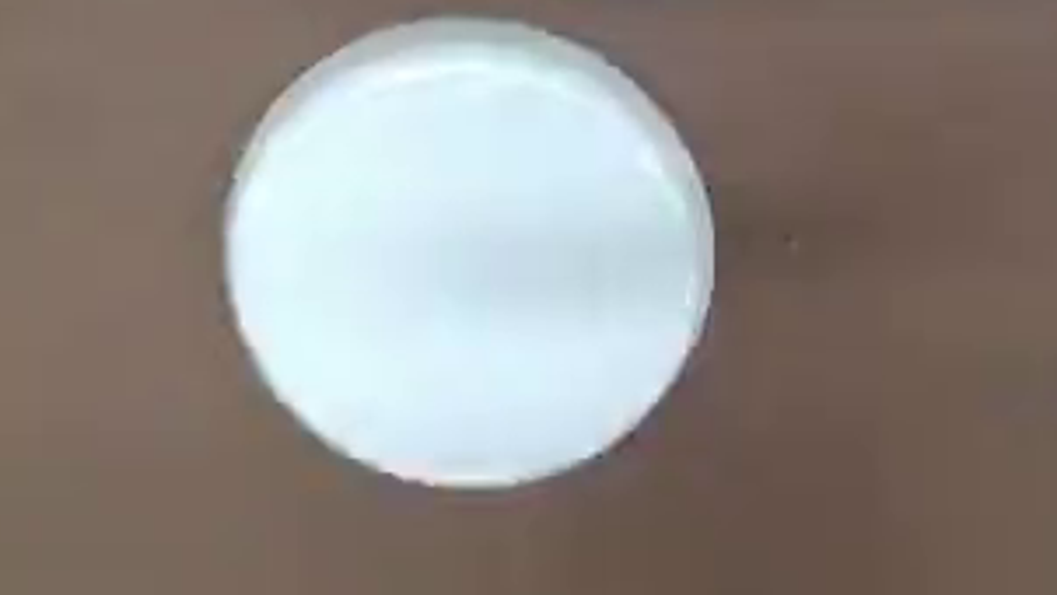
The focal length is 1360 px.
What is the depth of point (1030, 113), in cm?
49.4
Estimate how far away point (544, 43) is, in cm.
48.3
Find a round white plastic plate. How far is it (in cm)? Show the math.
Pixel: (467, 243)
Endpoints: (225, 253), (712, 253)
Span in the image = 712 - 225 = 487 px
Real span ≈ 17.9 cm
Distance = focal length * real span / span in the image = 1360 * 17.9 / 487 = 50.0 cm
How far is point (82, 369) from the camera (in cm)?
53.8
